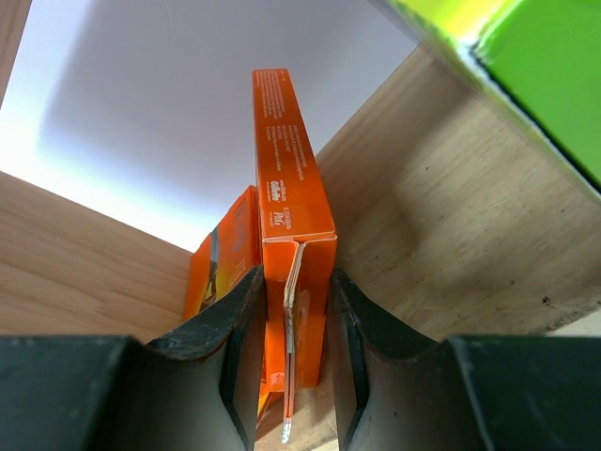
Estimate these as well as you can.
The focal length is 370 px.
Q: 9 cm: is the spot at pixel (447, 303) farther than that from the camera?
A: yes
